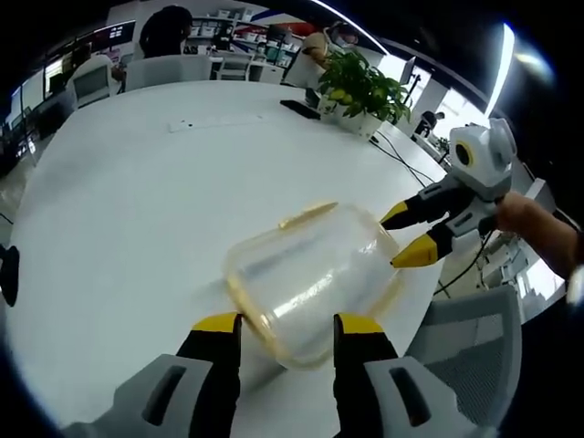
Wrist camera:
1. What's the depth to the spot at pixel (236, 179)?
29.1 cm
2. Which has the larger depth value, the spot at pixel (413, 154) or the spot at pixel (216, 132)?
The spot at pixel (413, 154)
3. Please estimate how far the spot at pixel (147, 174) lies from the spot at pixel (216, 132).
19.0 cm
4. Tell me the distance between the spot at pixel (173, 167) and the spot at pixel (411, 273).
44.3 cm
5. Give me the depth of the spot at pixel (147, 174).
23.8 cm
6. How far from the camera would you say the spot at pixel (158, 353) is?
11.7 cm
